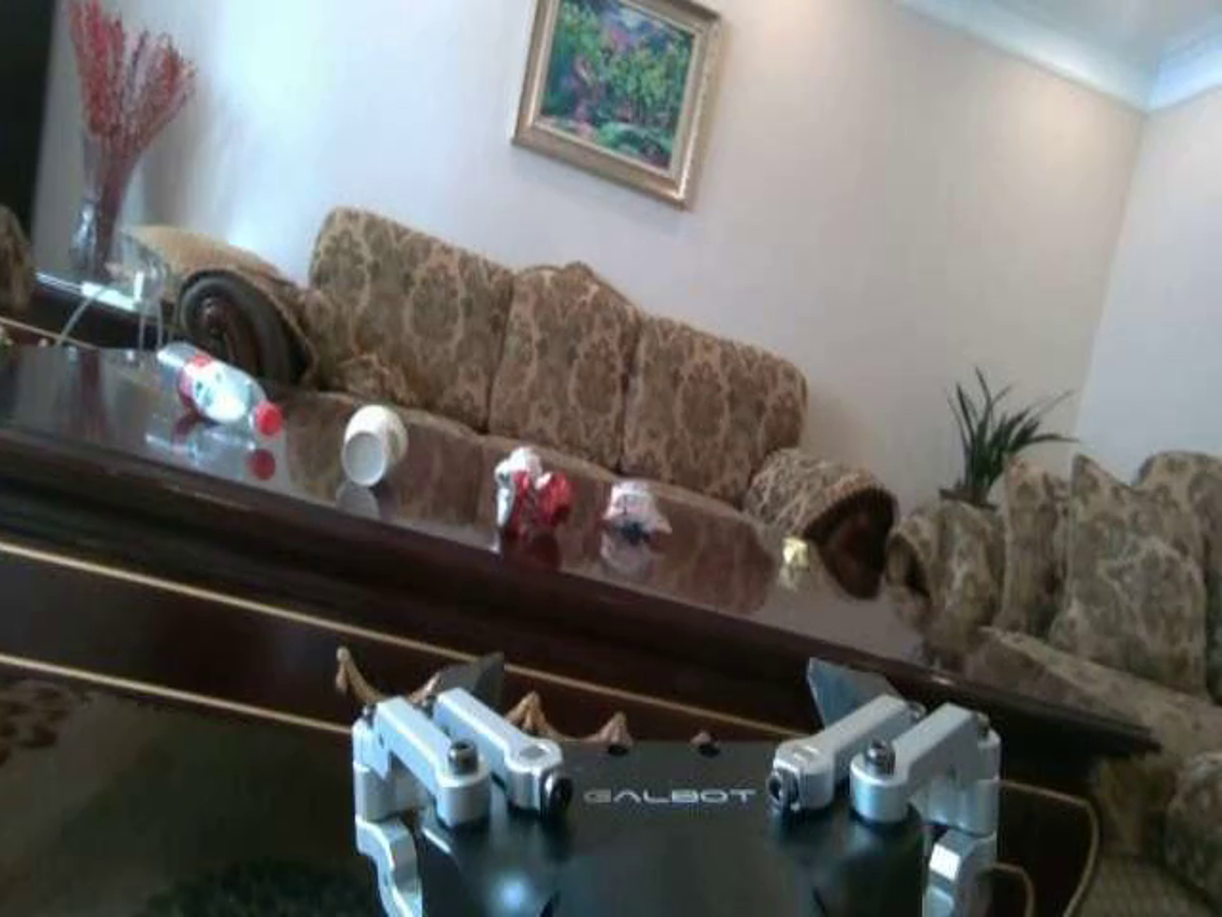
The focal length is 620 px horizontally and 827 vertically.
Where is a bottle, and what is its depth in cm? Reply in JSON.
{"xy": [210, 386], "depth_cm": 89.7}
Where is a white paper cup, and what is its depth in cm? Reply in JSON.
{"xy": [375, 438], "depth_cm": 82.6}
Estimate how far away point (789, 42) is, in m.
2.959
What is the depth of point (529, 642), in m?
0.775
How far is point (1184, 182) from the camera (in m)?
3.015
